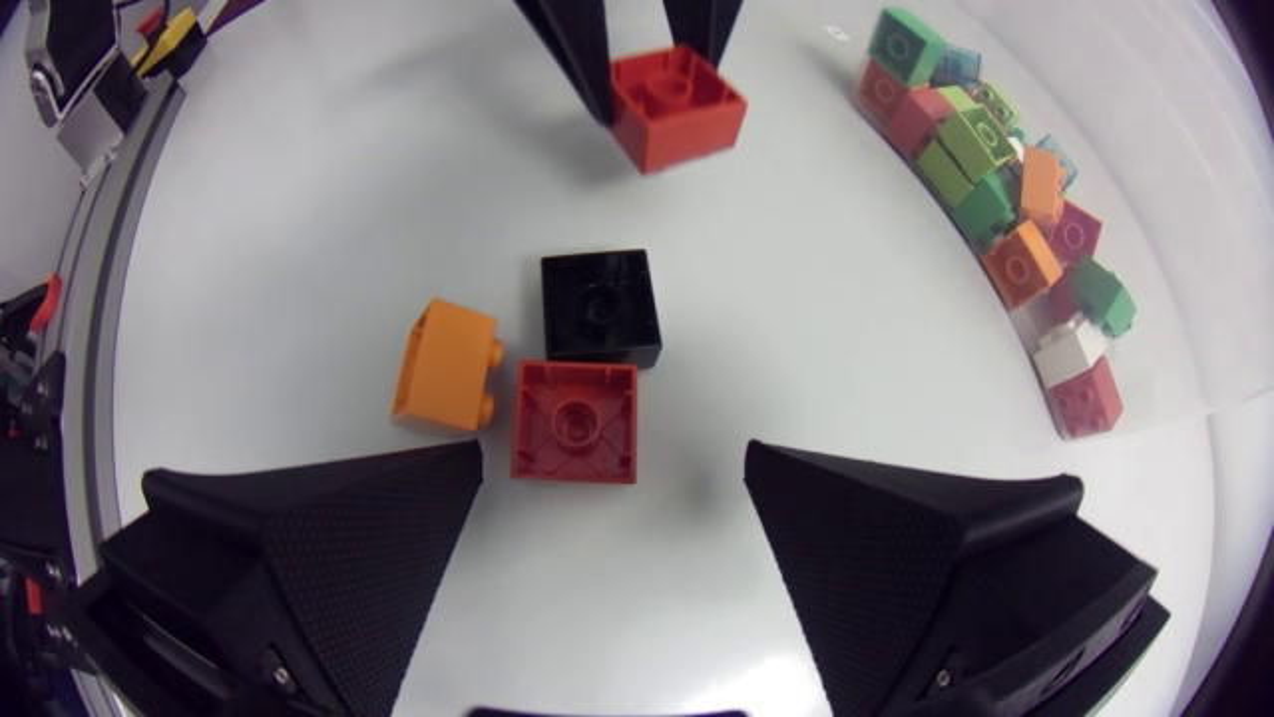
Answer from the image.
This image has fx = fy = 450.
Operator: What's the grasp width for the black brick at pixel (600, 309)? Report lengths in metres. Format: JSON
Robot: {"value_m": 0.032}
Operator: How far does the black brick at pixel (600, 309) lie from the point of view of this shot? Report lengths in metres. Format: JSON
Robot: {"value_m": 0.130}
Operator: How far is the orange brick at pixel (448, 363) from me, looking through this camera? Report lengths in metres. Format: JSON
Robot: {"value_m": 0.109}
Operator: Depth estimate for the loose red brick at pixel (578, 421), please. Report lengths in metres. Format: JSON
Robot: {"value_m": 0.119}
